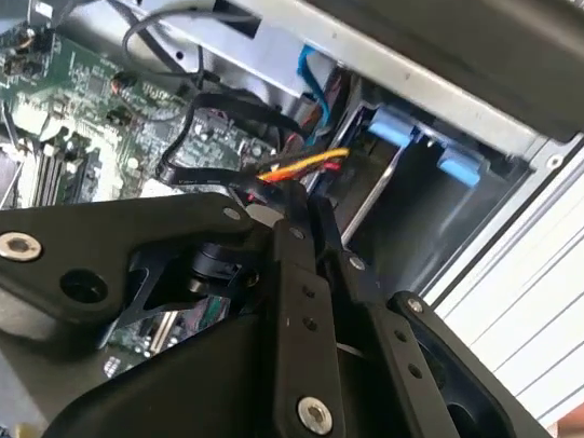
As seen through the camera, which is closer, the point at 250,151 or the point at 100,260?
the point at 100,260

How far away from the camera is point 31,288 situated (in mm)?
63

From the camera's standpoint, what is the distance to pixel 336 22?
5.56 inches

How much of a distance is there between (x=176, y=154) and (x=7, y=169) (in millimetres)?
157

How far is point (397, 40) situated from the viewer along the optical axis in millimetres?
141

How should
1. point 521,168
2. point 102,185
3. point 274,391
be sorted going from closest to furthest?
point 274,391, point 521,168, point 102,185

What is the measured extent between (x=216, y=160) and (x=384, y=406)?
277 mm

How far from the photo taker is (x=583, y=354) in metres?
0.398

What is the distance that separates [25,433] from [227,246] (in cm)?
5.5

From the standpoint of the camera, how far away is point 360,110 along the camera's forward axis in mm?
170

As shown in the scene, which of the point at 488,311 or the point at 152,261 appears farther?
the point at 488,311

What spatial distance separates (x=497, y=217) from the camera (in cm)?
17.0

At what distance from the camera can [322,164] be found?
0.175 m

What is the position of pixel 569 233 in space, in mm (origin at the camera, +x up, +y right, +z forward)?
(-12, 225, 345)

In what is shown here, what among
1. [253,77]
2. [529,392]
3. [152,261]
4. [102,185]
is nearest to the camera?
[152,261]

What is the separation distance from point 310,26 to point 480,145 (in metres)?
0.079

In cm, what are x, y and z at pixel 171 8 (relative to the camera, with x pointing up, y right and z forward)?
(10.4, -6.0, 21.0)

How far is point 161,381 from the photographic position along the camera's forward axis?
65mm

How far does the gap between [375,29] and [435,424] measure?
119mm

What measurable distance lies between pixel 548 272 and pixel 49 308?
1.299ft

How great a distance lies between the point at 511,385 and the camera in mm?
425

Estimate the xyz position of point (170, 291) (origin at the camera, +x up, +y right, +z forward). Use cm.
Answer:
(-1.8, -2.9, 10.2)
